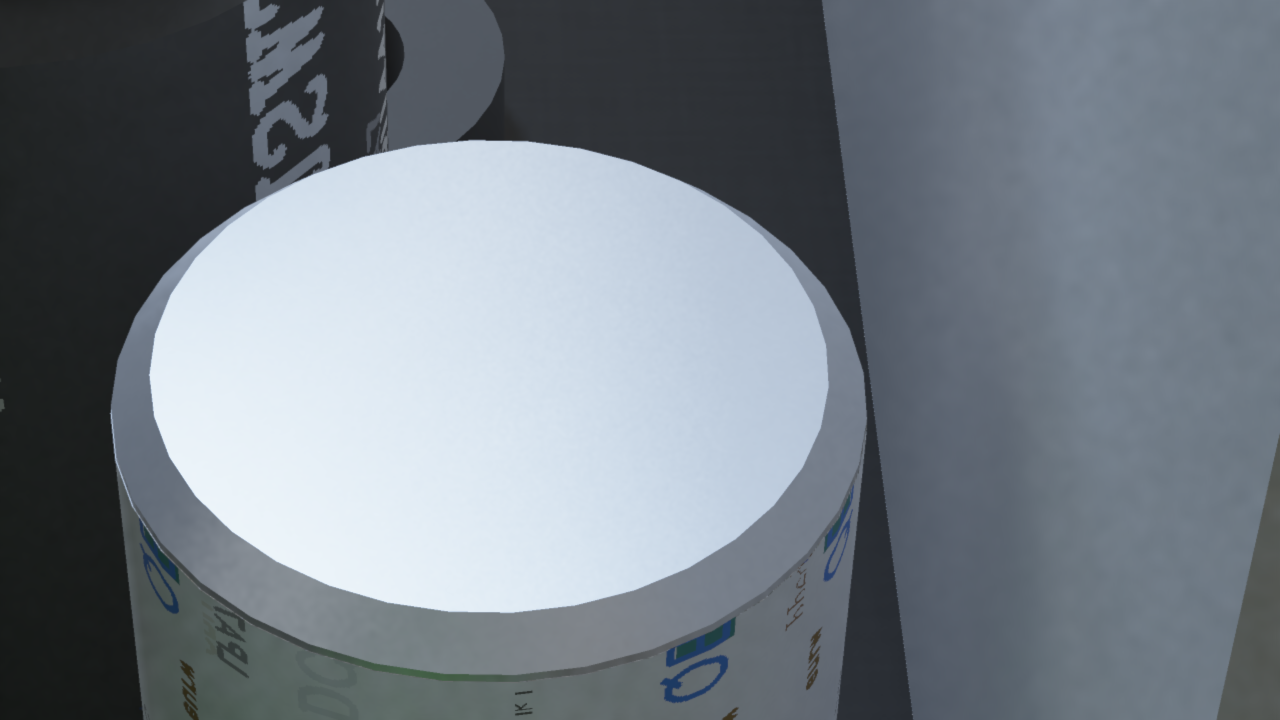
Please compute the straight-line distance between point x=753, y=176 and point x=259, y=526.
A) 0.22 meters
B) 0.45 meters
A
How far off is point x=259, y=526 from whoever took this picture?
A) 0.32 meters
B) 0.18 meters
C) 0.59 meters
A
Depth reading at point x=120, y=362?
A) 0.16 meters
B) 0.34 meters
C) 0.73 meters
B
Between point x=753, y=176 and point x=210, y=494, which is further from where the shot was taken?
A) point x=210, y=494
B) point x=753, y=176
B
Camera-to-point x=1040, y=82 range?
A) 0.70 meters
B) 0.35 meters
B
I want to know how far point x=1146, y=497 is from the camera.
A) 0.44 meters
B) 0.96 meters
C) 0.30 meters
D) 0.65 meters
C
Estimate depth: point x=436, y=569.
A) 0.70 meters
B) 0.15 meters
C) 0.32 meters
C
